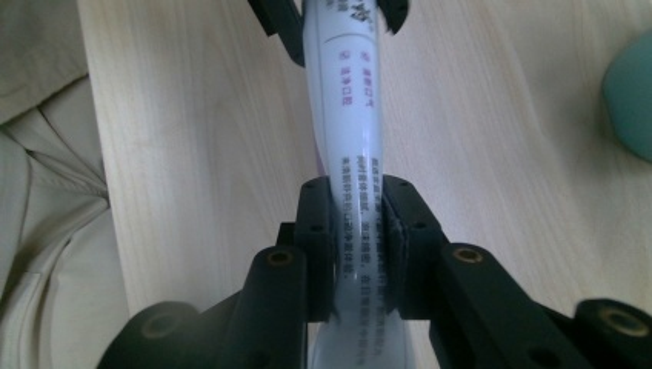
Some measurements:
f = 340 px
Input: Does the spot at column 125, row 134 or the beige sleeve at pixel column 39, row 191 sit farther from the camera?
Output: The beige sleeve at pixel column 39, row 191 is the farther one.
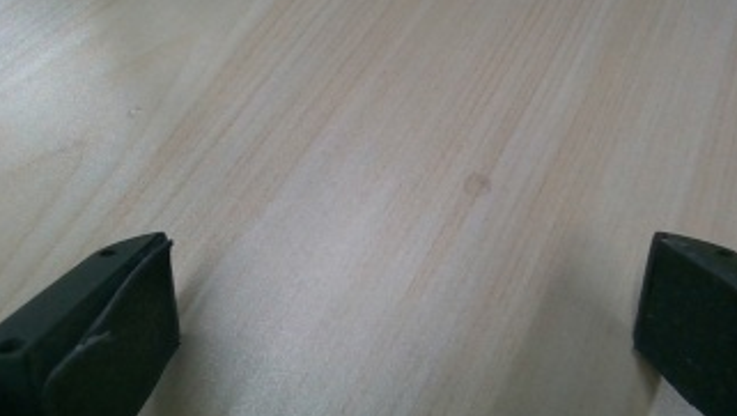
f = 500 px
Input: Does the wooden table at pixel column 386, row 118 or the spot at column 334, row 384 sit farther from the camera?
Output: The wooden table at pixel column 386, row 118 is the farther one.
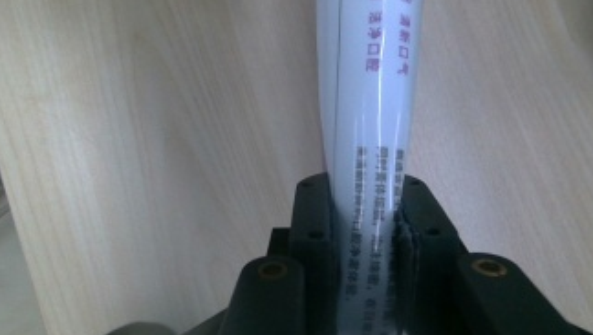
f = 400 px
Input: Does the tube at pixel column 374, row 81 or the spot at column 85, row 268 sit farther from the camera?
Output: The spot at column 85, row 268 is the farther one.
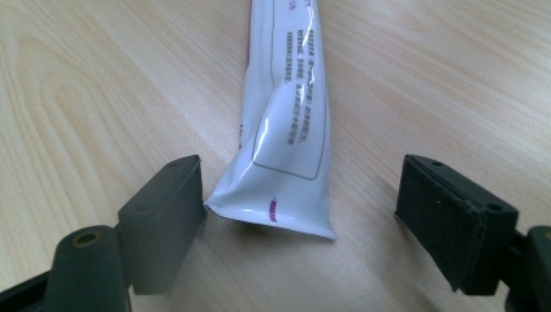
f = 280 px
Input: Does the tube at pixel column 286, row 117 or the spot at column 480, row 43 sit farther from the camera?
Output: The spot at column 480, row 43 is the farther one.
